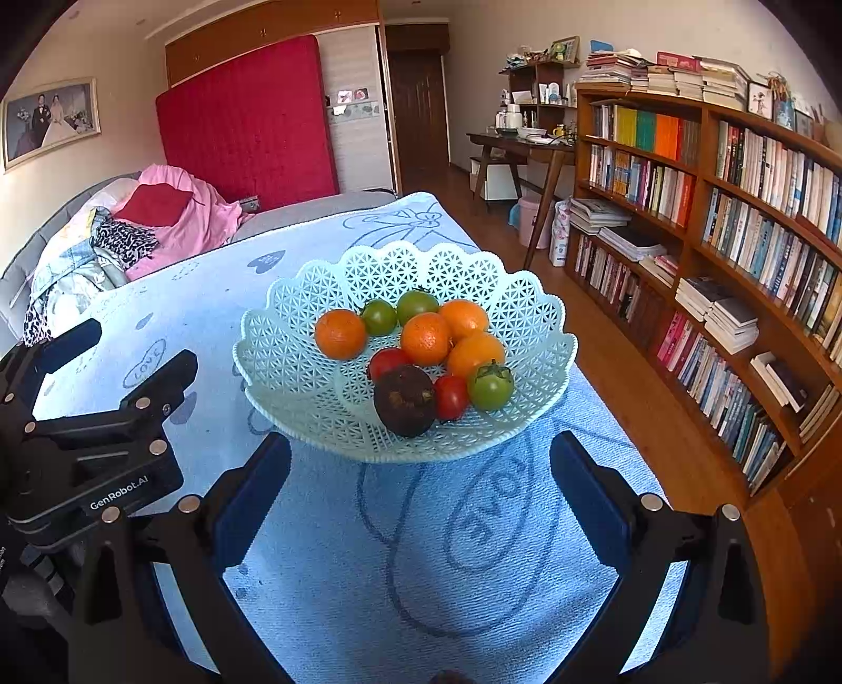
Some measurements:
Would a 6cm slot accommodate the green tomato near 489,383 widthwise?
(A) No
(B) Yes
(B)
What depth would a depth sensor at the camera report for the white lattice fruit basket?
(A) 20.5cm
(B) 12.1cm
(A)
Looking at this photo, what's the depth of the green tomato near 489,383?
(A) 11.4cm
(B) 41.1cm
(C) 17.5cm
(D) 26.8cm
(C)
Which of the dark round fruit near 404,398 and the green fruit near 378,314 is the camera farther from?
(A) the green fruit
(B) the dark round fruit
(A)
